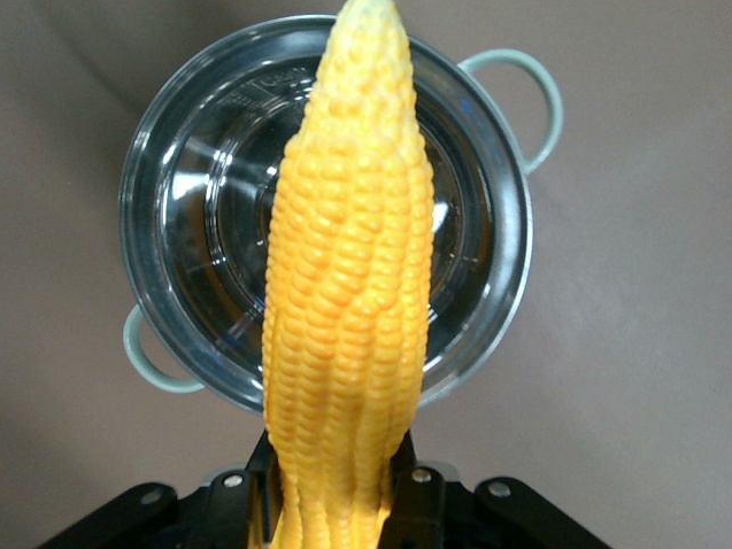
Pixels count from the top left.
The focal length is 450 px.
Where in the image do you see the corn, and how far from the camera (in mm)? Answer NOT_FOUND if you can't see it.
<348, 287>, 104mm
